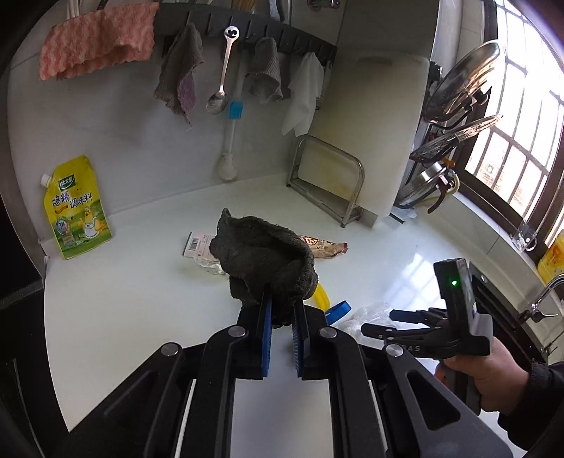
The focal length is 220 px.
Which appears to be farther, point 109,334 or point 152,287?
point 152,287

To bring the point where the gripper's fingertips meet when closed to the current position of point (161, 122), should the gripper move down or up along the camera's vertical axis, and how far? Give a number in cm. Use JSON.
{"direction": "up", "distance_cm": 24.2}

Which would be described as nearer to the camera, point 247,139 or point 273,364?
point 273,364

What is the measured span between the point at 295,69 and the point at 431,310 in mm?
524

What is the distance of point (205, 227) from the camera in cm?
42.3

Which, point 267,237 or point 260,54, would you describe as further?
point 260,54

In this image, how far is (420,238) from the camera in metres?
0.565

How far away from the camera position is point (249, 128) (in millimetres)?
444

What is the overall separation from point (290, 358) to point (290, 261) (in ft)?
0.675

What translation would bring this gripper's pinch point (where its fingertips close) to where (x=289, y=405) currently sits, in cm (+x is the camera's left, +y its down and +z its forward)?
(-0.9, 17.2, 7.4)

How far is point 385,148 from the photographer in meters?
0.395

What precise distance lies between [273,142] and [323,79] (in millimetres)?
206

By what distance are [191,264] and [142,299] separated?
0.107m

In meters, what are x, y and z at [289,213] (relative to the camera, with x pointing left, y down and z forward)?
(-0.017, -0.052, 0.517)

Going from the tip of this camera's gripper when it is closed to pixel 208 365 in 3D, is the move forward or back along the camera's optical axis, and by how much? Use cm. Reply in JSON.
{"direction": "back", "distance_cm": 7.2}

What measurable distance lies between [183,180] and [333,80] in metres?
0.437

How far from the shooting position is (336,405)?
0.047 meters

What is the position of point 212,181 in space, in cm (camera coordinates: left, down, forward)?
(16.1, -12.4, 47.4)

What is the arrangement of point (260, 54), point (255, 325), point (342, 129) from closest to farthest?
1. point (255, 325)
2. point (260, 54)
3. point (342, 129)

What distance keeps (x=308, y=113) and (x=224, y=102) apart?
17.8cm

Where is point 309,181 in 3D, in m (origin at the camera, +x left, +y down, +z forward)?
(-0.073, -0.143, 0.563)

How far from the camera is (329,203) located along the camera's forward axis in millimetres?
545

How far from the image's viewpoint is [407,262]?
46.3 centimetres

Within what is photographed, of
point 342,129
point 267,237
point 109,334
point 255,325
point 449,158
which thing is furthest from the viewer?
point 449,158

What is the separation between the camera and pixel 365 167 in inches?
17.04

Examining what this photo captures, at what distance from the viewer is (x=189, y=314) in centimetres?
27.5

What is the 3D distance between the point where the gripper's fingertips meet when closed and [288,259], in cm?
2.6
